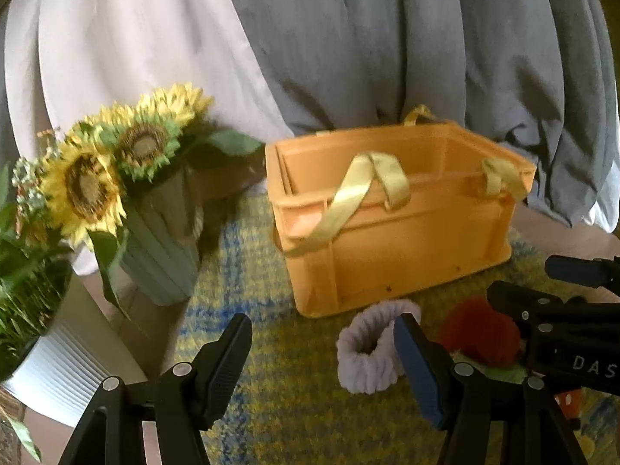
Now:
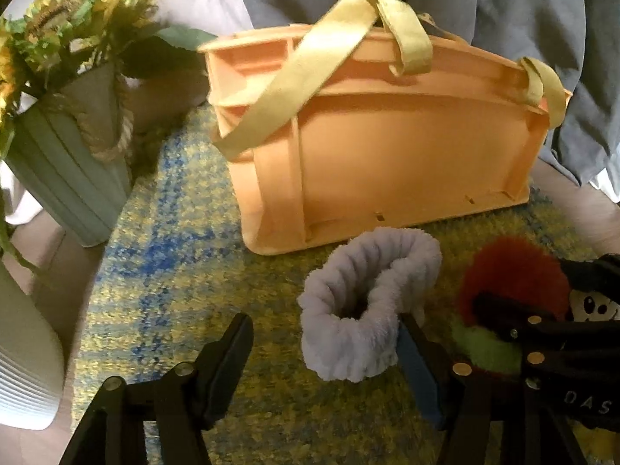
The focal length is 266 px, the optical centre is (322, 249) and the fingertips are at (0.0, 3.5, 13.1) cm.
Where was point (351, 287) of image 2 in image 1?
[366, 337]
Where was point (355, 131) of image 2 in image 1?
[367, 239]
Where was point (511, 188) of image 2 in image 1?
[492, 253]
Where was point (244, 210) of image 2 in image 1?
[296, 287]
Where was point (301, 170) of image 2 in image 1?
[334, 264]
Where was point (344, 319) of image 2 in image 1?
[360, 354]
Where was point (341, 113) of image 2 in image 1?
[358, 230]
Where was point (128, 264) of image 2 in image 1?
[208, 322]
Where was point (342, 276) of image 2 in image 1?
[360, 331]
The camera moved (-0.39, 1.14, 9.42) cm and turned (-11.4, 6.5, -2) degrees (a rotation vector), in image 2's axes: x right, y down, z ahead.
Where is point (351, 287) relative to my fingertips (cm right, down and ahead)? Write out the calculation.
Same point in image 1: (366, 337)
Lens distortion: too large to triangulate
Depth ~ 12.0 cm
Right of the camera = (x - centre x) * depth / focal length = (351 - 322) * 12.0 / 266 = 1.3 cm
Down from the camera = (y - centre y) * depth / focal length = (287 - 249) * 12.0 / 266 = 1.7 cm
Offset = (right, down, depth) - fingertips = (1.3, 1.7, 12.0) - (0.0, 3.5, 13.1) = (1.3, -1.8, -1.1) cm
Between the fingers? no
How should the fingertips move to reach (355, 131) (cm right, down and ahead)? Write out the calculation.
Same point in image 1: (367, 239)
Lens distortion: too large to triangulate
Depth ~ 13.3 cm
Right of the camera ~ 1.8 cm
Down from the camera ~ -6.4 cm
Offset = (right, down, depth) - fingertips = (1.8, -6.4, 13.3) - (0.0, 3.5, 13.1) = (1.8, -9.9, 0.2) cm
Between the fingers? no
